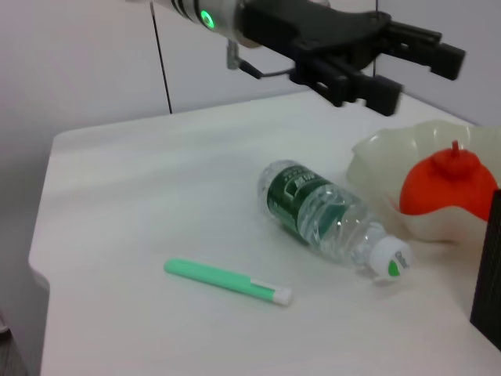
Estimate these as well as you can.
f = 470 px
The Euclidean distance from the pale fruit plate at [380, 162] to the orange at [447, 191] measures 9.6 centimeters.
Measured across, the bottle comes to 6.1 centimeters.
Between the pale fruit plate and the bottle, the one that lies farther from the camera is the pale fruit plate.
